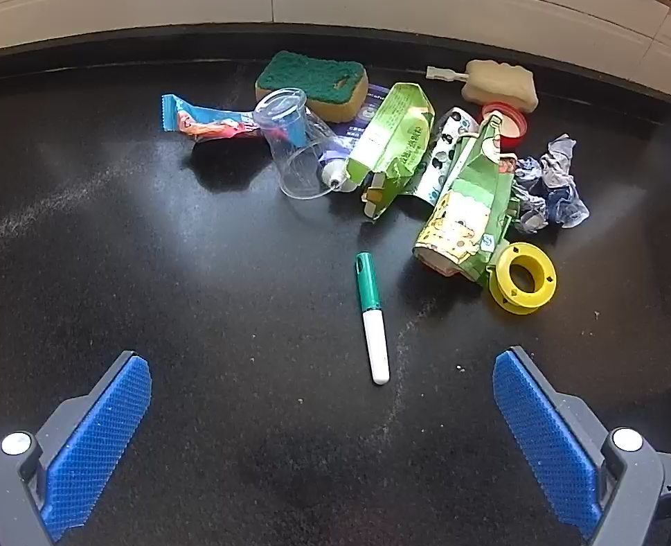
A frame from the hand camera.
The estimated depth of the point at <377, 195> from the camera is 31.8 cm.
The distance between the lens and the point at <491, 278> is 32.4 cm.
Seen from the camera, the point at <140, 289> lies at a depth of 31.5 cm.
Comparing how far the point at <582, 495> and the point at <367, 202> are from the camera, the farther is the point at <367, 202>.
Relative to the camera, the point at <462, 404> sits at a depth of 29.5 cm.
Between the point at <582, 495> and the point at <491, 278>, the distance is 27.1 cm.
